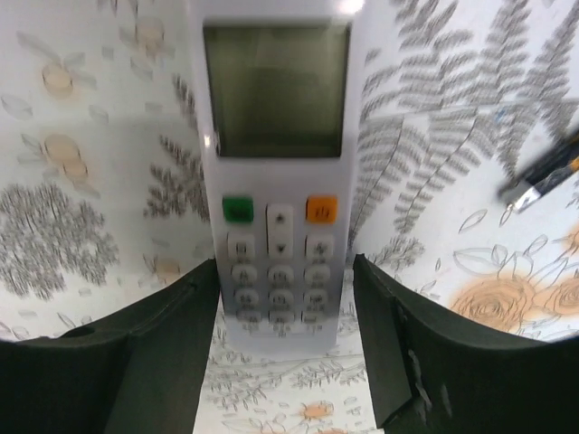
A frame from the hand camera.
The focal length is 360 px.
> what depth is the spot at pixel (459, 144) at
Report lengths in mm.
125
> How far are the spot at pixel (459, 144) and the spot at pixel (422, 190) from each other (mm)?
21
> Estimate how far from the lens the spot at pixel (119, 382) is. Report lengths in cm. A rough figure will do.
6
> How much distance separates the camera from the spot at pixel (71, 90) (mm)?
111
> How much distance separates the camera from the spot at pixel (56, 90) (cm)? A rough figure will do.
11
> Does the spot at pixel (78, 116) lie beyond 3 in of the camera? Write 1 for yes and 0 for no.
1
